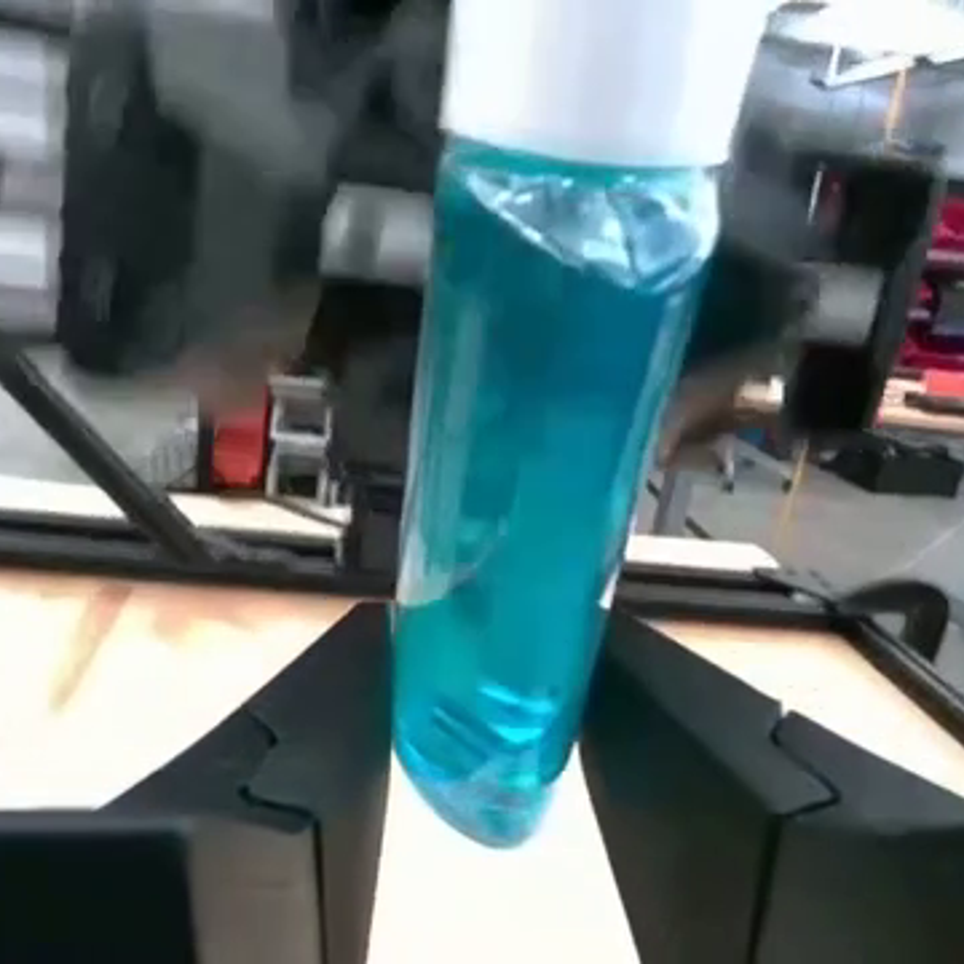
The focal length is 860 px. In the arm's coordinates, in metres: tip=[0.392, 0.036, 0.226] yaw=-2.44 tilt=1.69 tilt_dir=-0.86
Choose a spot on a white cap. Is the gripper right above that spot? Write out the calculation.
White cap: pixel (601, 73)
Spot straight below the gripper: below the picture
Offset right in the picture ≈ -0.002 m
Offset up in the picture ≈ -0.039 m (measured parallel to the ground, though from here the point appears above the landing spot)
Picture right, in the arm's axes = (cos(yaw), sin(yaw)) = (cos(-2.44), sin(-2.44)) = (-0.764, -0.645)
Picture up, in the arm's axes = (-sin(yaw), cos(yaw)) = (0.645, -0.764)
Move = offset right · picture right + offset up · picture up = -0.002 · (-0.764, -0.645) + (-0.039) · (0.645, -0.764) = (-0.024, 0.031) m
Target = tip + move = (0.392, 0.036) + (-0.024, 0.031) = (0.368, 0.067) m
Length of the move = √((-0.024)² + 0.031²) = 0.039 m
Lined up (within 0.02 m)? 0.039 ≥ 0.02, so no
